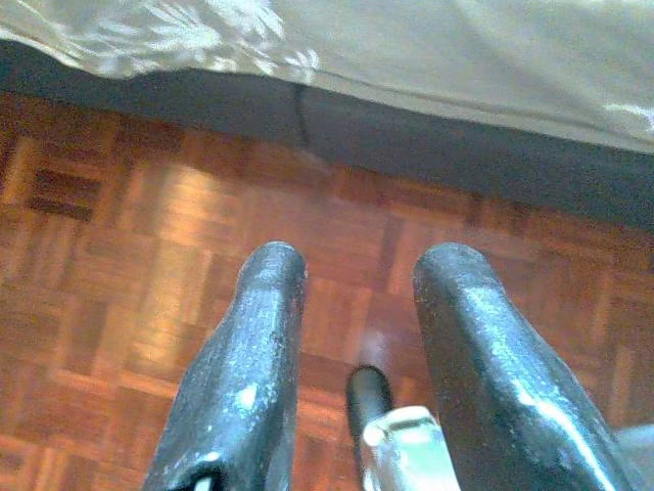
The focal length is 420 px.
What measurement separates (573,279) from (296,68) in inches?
22.02

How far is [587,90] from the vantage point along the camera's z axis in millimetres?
344

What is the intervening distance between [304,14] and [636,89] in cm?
28.1

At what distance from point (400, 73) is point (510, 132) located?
13.2 centimetres

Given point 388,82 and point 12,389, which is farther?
point 12,389

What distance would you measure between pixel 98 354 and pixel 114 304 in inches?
3.36

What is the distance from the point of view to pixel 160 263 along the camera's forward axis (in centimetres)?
69.6

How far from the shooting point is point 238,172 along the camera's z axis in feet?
2.34

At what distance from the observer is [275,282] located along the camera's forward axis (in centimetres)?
7.7

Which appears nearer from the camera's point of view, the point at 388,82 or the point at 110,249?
the point at 388,82

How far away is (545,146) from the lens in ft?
1.39

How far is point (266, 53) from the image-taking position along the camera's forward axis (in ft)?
1.32

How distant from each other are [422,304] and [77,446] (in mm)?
772

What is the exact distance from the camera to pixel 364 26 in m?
0.34

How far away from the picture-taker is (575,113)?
14.55 inches

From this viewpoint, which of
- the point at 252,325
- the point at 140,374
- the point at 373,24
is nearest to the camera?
the point at 252,325

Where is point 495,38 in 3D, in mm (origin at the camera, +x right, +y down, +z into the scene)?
(130, -163, 321)

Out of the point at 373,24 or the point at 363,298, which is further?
the point at 363,298

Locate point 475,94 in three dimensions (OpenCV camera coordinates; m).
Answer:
(0.135, -0.141, 0.382)

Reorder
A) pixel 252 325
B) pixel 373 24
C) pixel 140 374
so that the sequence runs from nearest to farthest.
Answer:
pixel 252 325, pixel 373 24, pixel 140 374

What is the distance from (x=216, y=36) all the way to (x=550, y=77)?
0.30 m

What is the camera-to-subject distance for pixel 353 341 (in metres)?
0.67

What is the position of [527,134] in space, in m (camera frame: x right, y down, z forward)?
(0.201, -0.113, 0.416)
